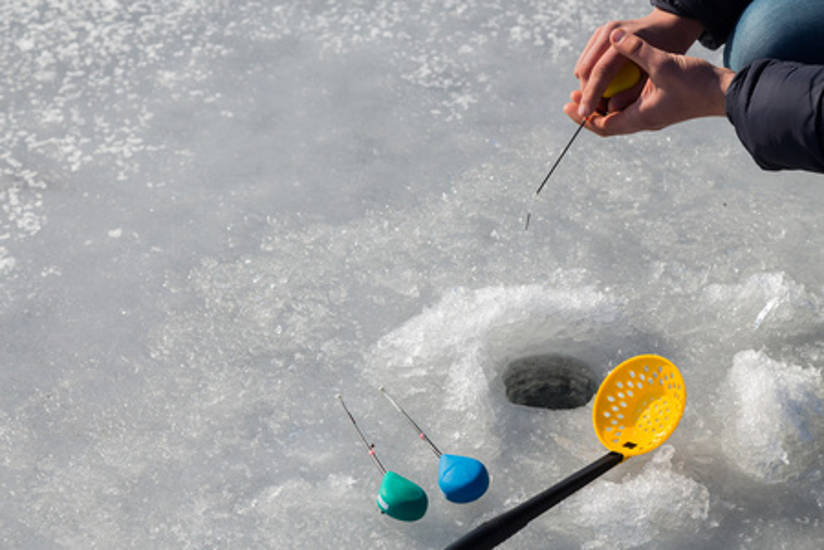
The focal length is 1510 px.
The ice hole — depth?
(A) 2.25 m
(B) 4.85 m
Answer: (A) 2.25 m
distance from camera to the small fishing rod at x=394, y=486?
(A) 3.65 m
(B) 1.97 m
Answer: (B) 1.97 m
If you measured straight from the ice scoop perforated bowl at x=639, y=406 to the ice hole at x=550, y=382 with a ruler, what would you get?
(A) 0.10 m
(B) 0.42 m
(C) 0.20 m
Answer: (C) 0.20 m
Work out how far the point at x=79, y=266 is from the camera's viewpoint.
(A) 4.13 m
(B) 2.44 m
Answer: (B) 2.44 m
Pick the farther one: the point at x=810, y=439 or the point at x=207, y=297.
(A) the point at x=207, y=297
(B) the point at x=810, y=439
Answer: (A) the point at x=207, y=297
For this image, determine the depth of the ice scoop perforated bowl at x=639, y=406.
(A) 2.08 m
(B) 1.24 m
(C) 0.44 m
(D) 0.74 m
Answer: (A) 2.08 m
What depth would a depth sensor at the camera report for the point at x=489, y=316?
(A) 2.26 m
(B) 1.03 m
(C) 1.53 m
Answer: (A) 2.26 m
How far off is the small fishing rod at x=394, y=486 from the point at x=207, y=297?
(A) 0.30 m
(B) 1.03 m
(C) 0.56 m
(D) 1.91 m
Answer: (C) 0.56 m
